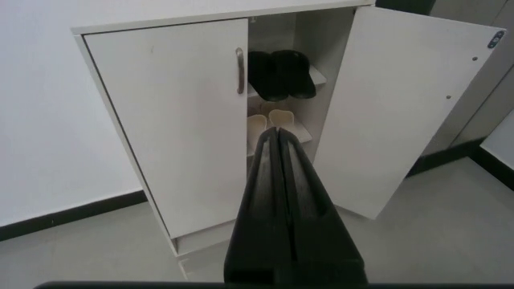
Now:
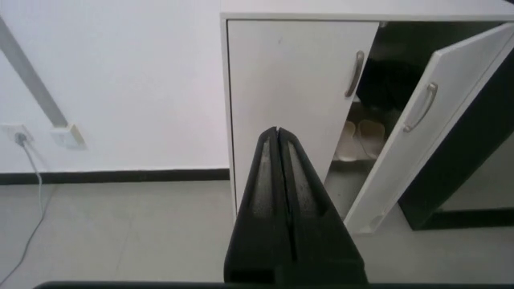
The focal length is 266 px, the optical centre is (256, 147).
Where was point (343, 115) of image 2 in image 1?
[242, 112]
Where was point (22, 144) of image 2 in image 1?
out of view
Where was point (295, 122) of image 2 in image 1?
[196, 128]
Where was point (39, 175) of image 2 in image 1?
out of view
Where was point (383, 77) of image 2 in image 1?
[277, 68]
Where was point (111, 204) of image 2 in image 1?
[19, 261]
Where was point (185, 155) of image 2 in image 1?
[102, 184]
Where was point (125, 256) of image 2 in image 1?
out of view
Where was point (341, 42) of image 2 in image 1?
[216, 41]
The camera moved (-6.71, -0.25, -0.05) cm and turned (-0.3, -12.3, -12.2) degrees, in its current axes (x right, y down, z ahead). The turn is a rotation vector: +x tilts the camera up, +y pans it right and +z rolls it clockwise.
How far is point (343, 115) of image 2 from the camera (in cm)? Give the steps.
In image 1: (242, 112)
Lens distortion: small
With the camera's turn undone = (242, 112) rotated by (0.3, 12.3, 12.2) degrees = (307, 114)
Shift in x = 307 - 343 = -36 px
Pixels from centre = 307 - 256 = 51 px
Depth = (focal length * move right - pixels from centre * move ahead) / shift = (266 * (-6.71) - 51 * (-0.05)) / (-36) = (-1784.86 - (-2.55)) / (-36) = -1782.31 / (-36) = 49.5 cm
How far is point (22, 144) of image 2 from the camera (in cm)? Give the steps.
In image 1: out of view, so can't triangulate
Depth by eye ≈ 83.7 cm
